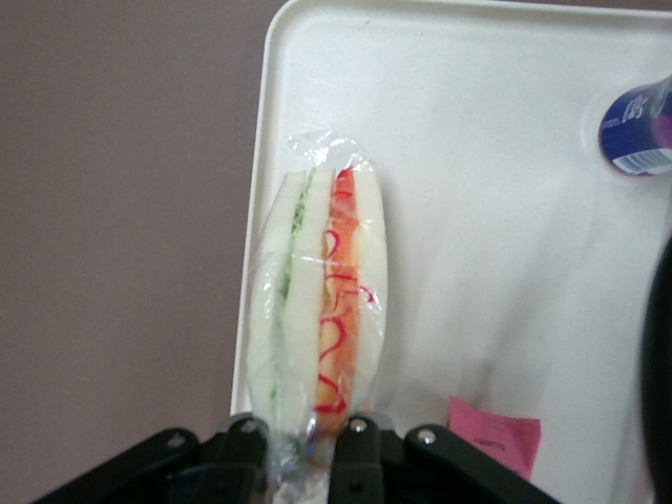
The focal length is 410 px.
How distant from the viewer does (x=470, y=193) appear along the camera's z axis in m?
0.24

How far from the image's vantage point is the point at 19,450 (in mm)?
297

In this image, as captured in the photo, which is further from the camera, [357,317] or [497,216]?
[497,216]

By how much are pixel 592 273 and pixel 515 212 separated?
0.192ft

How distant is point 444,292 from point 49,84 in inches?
11.59

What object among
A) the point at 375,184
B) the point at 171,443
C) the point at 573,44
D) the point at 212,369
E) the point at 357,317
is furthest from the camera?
the point at 212,369

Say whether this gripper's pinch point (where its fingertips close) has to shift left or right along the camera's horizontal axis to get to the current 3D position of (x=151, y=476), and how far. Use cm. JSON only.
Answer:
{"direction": "left", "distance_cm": 3.5}

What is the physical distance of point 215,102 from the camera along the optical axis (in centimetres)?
25.8

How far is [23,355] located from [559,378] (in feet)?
1.20

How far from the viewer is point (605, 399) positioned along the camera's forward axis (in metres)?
0.24

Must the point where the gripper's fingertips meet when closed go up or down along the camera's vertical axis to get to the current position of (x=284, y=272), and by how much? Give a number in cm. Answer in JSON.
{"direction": "up", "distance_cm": 4.6}

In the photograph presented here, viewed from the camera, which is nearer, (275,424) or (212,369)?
(275,424)

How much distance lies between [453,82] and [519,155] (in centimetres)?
5.8

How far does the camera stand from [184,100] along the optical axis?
0.853ft

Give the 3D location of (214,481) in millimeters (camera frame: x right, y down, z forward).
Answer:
(-26, 47, 81)

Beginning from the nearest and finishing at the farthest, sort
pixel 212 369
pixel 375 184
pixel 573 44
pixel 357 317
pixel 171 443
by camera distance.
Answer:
pixel 171 443 → pixel 357 317 → pixel 375 184 → pixel 573 44 → pixel 212 369

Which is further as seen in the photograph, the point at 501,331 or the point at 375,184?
the point at 501,331

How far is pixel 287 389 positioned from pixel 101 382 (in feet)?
0.74

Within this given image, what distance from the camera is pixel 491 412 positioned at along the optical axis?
0.827ft

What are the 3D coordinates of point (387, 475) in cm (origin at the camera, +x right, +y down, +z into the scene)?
(1.1, 5.3, 9.6)

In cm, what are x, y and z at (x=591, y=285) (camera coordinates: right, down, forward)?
(14.9, 1.9, 23.9)

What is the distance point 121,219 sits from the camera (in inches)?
10.71

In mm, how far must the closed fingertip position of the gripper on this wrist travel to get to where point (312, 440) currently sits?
36

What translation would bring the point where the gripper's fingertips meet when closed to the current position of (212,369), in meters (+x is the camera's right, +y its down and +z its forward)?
(-0.077, 0.026, 0.118)

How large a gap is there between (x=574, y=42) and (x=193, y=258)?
26.5cm

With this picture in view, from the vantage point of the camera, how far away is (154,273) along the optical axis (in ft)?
0.89

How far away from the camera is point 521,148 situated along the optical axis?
236 mm
